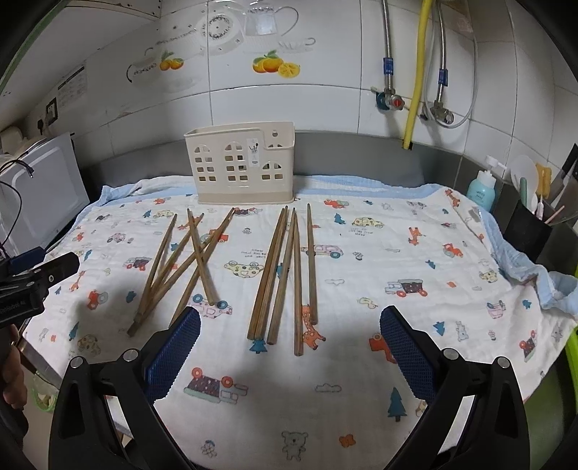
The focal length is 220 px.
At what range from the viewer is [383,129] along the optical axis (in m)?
0.43

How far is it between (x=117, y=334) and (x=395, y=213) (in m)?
0.47

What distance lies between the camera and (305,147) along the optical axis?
45.1 centimetres

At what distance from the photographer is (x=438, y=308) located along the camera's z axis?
0.21 m

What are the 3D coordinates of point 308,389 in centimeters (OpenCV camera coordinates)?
(1.7, 12.3, 16.2)

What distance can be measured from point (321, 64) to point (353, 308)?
46.6 cm

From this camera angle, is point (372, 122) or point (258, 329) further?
point (372, 122)

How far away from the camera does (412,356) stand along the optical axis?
7.0 cm

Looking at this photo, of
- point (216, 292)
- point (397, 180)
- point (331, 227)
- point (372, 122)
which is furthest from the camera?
point (397, 180)

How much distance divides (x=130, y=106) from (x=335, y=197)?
569mm

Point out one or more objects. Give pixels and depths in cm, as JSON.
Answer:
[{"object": "printed cloth", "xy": [397, 253], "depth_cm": 29.5}, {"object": "beige holder", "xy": [240, 168], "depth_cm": 36.4}]

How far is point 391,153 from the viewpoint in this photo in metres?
0.45

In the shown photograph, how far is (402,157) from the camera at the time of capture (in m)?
0.45

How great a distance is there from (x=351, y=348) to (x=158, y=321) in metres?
0.21

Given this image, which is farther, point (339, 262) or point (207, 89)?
point (207, 89)

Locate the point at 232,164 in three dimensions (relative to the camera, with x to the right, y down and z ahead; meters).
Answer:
(-0.096, -0.141, 0.358)

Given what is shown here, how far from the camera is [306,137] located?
0.44 m

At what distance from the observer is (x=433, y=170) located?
459mm
